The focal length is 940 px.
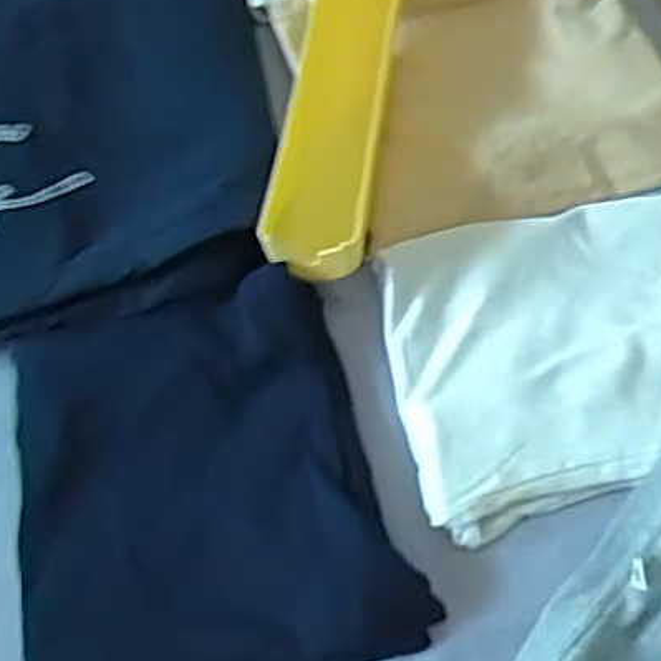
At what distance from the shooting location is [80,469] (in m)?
0.506

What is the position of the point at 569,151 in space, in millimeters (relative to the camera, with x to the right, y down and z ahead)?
(146, -110, 573)

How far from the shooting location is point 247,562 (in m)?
0.492

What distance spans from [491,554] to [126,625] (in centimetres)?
19.2

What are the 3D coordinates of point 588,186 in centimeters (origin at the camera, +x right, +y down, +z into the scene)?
(16.1, -9.0, 58.2)

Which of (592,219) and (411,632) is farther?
(592,219)

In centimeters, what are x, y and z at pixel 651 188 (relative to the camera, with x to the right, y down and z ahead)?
(20.2, -9.0, 58.8)

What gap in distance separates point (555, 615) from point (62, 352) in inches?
11.77

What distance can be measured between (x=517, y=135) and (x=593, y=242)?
0.080 metres

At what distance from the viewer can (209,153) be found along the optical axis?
58.6 cm

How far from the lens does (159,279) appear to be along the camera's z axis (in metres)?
0.533

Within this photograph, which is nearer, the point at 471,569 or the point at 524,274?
the point at 471,569

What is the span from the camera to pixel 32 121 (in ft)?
1.907

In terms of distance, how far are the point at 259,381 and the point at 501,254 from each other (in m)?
0.166

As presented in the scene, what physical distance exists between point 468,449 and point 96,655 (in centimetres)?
21.7

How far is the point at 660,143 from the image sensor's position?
23.06 inches

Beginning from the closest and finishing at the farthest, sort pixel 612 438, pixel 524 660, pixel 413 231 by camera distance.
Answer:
pixel 524 660 → pixel 612 438 → pixel 413 231

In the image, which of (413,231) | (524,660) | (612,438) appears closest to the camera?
(524,660)

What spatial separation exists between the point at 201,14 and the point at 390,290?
26.5 cm

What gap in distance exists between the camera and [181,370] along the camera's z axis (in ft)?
1.713

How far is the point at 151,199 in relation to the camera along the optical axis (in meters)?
0.560

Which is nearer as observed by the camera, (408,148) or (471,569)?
(471,569)

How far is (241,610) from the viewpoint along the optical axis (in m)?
0.486
